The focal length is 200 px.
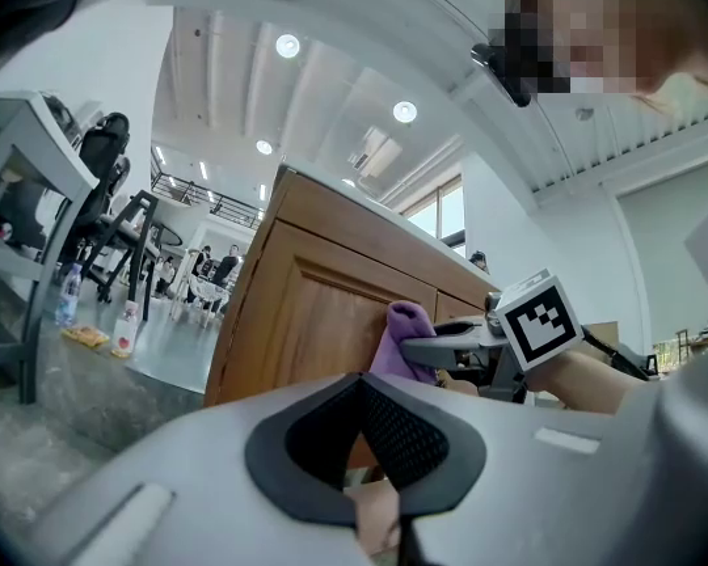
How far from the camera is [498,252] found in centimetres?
266.3

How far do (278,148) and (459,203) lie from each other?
240.26 inches

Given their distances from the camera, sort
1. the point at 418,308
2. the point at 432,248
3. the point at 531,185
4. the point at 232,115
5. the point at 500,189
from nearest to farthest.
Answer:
the point at 418,308 < the point at 432,248 < the point at 531,185 < the point at 500,189 < the point at 232,115

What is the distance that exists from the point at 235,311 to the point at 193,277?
1.98 metres

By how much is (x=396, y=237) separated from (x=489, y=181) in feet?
13.66

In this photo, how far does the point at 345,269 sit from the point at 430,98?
7.069ft

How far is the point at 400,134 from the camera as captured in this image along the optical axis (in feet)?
14.28

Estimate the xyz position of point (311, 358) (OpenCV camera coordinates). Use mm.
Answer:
(-49, 87, 219)

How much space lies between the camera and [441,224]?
457.1 cm

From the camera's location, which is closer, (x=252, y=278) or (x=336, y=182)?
(x=252, y=278)

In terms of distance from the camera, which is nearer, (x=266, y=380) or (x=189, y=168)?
(x=266, y=380)

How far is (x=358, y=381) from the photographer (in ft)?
0.33

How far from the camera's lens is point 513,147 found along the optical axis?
5.606ft

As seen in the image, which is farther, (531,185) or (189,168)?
(189,168)

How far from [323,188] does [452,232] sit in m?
4.65

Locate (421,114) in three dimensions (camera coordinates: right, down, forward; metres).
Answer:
(1.536, -3.880, 3.551)

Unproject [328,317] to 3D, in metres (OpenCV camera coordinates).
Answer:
(-0.031, 0.042, 0.238)

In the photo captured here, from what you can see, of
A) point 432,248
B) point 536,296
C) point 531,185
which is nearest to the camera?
point 536,296

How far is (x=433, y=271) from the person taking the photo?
1.085 feet

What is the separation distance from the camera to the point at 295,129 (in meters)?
5.01

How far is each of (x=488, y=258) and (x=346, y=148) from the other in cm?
509.0

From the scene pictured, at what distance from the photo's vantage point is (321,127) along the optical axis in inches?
191.43

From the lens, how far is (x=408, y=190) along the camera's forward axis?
5.60 meters
